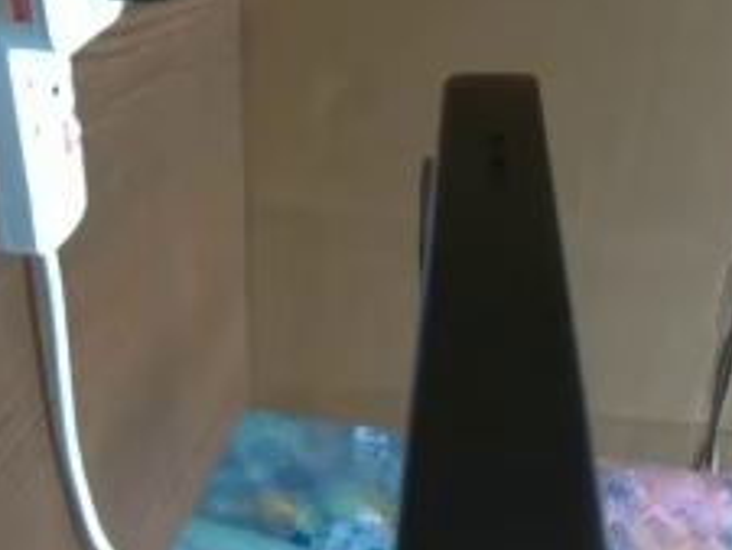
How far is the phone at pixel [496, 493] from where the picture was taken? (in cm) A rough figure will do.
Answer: 7 cm, roughly.
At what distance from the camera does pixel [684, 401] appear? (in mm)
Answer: 919 mm from the camera.
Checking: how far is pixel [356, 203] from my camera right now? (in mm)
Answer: It's about 917 mm away.
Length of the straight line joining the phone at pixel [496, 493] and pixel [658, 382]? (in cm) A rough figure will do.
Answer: The distance is about 88 cm.
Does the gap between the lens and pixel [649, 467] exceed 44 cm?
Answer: yes
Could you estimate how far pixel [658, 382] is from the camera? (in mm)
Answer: Depth: 916 mm.
